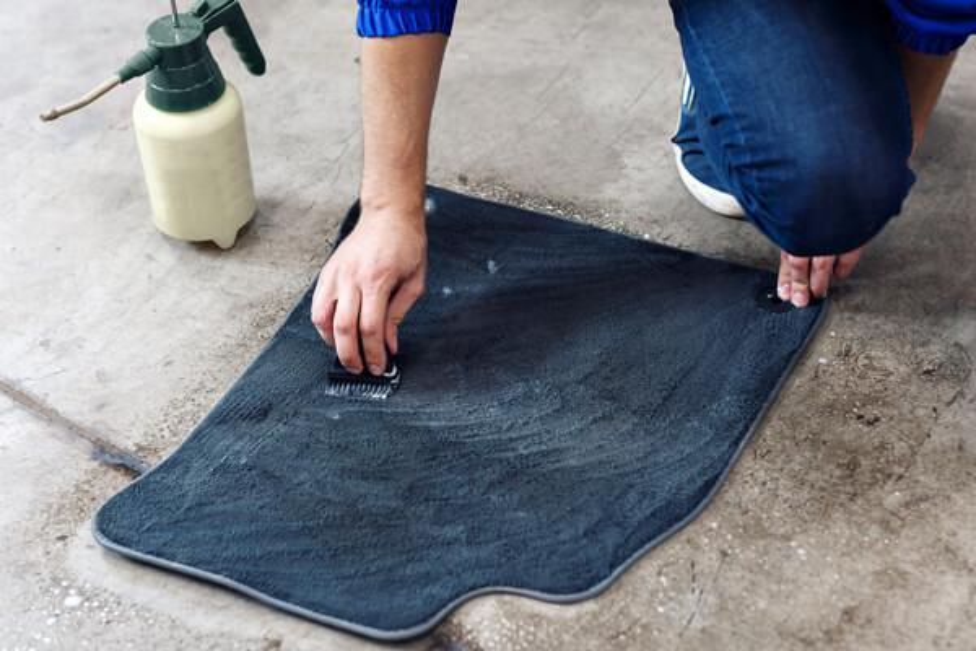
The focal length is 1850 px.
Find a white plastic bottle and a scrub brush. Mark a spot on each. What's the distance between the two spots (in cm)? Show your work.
White plastic bottle: at (197, 168), depth ≈ 190.6 cm
Scrub brush: at (363, 381), depth ≈ 181.4 cm
Gap in the image plane ≈ 27.9 cm
Depth gap = 190.6 - 181.4 = 9.2 cm
Straight-line distance = √(gap in the image plane² + depth gap²) = √(27.9² + 9.2²) = 29.4 cm
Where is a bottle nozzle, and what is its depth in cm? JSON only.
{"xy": [109, 83], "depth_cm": 188.9}
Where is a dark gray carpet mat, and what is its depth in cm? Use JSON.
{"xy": [475, 428], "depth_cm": 177.7}
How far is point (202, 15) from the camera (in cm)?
188.7
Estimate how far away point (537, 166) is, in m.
2.11
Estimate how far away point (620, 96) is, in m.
2.22
